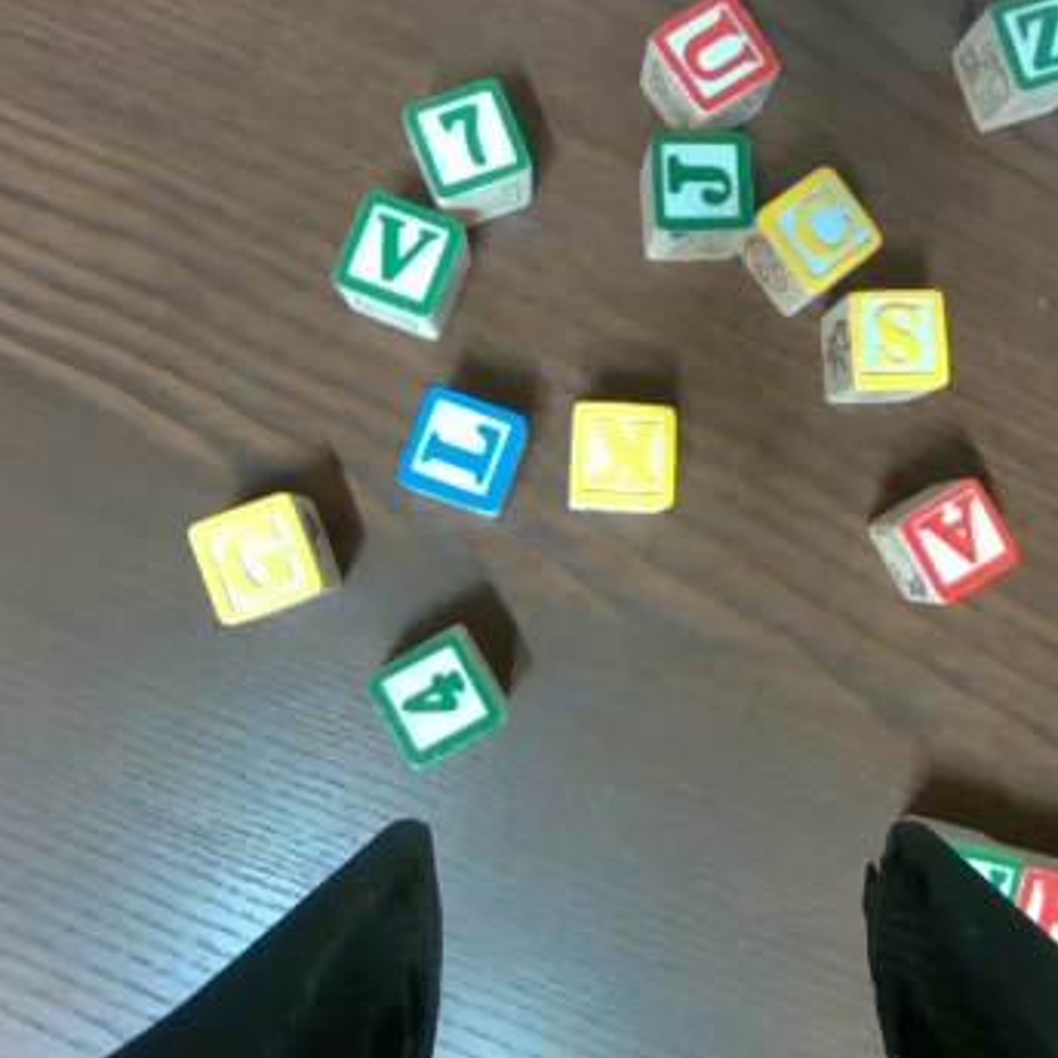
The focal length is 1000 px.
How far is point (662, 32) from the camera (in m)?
0.299
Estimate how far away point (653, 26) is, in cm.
32.9
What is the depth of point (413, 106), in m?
0.290
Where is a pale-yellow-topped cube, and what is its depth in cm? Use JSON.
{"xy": [622, 432], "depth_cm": 29.3}
